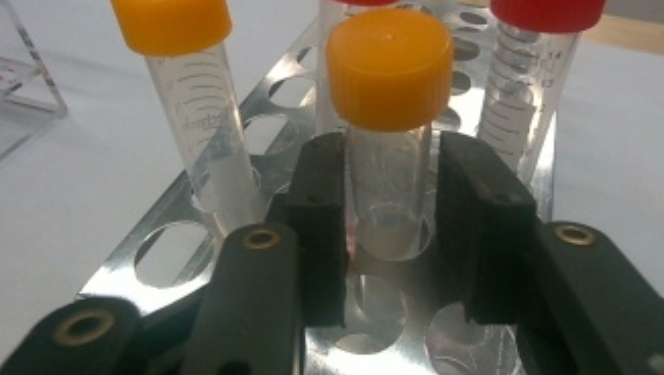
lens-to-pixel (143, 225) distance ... 11cm
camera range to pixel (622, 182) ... 22cm
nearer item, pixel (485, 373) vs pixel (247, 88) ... Pixel (485, 373)
